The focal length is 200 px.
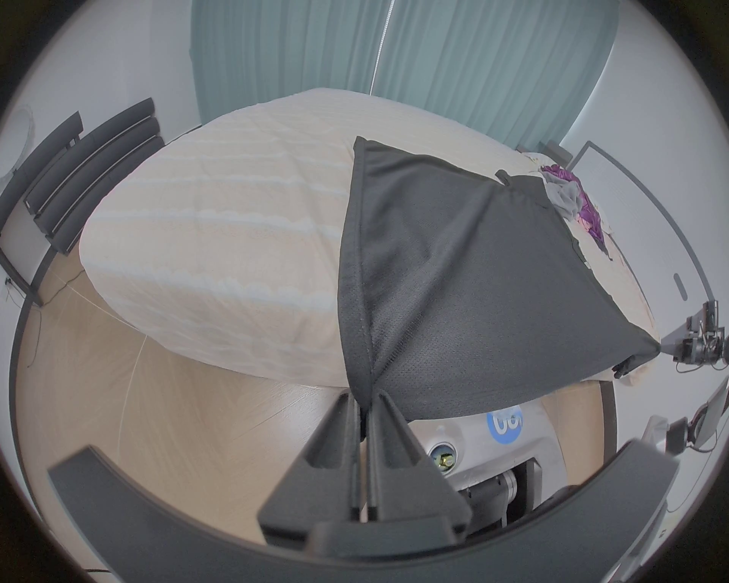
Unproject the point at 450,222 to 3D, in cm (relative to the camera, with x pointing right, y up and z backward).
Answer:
(11.2, 9.0, -23.6)

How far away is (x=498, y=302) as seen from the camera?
185mm

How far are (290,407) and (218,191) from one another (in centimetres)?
49.1

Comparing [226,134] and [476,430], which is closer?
[476,430]

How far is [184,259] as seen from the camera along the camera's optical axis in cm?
14.9

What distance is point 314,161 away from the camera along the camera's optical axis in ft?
0.86

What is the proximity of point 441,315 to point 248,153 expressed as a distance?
1.203 ft

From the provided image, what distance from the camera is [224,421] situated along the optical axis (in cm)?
38.3

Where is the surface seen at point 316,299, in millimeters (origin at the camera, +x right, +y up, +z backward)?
(-40, -6, -161)

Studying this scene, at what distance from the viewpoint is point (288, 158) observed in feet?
0.82

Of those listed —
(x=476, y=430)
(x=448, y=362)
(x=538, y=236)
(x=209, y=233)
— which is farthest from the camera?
(x=538, y=236)

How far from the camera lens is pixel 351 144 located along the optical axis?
1.035 feet

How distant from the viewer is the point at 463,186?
0.30 meters

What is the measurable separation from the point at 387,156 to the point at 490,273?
9.62 inches

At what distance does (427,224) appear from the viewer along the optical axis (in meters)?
0.23

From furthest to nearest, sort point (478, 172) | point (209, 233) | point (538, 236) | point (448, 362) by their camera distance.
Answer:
point (478, 172), point (538, 236), point (209, 233), point (448, 362)

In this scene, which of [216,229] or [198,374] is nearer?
[216,229]

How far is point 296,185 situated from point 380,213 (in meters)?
0.11

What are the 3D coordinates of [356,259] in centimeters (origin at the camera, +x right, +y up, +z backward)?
(-0.6, 2.6, -16.0)

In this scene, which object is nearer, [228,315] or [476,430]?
[228,315]

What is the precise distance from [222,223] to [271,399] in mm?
453

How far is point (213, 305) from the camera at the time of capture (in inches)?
6.28

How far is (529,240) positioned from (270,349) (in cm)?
42.4
